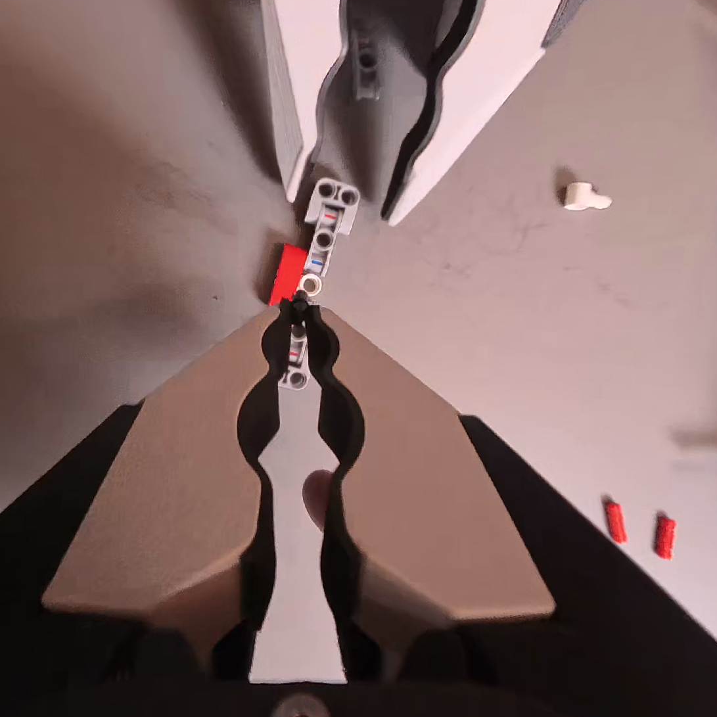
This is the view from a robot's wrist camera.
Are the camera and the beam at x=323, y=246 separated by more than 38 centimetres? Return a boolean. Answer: False
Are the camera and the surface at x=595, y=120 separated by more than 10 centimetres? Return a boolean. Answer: True
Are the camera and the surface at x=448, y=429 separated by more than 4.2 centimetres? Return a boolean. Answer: True
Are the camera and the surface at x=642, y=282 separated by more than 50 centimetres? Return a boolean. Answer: False
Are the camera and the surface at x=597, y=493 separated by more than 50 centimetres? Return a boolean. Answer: False
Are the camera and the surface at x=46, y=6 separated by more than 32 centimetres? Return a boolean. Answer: False
